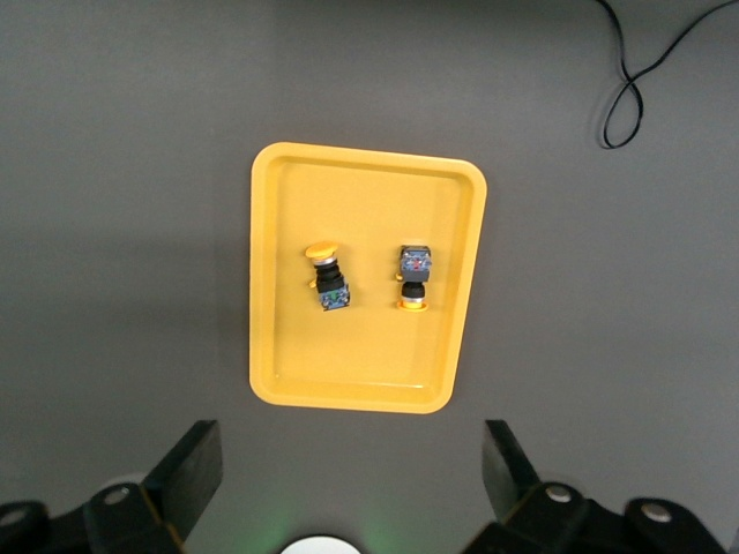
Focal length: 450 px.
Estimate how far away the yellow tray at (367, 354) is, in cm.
58.0
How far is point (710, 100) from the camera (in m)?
0.512
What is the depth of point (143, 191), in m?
0.526
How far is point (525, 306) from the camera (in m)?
0.585
